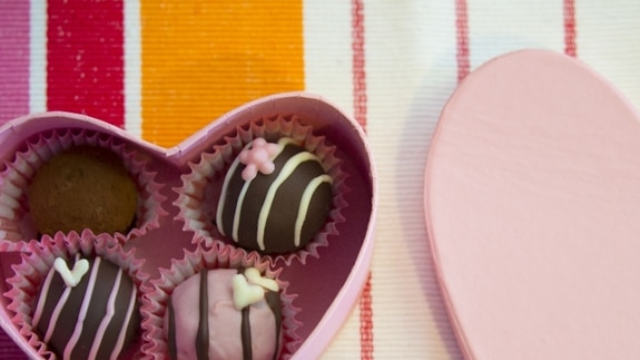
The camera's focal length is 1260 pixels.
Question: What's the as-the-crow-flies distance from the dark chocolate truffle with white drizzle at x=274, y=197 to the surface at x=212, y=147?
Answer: ~27 millimetres

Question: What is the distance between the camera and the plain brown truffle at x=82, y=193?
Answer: ~338 millimetres

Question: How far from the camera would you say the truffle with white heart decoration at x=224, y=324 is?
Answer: ~327 millimetres

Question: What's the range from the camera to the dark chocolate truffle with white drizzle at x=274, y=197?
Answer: ~334 millimetres

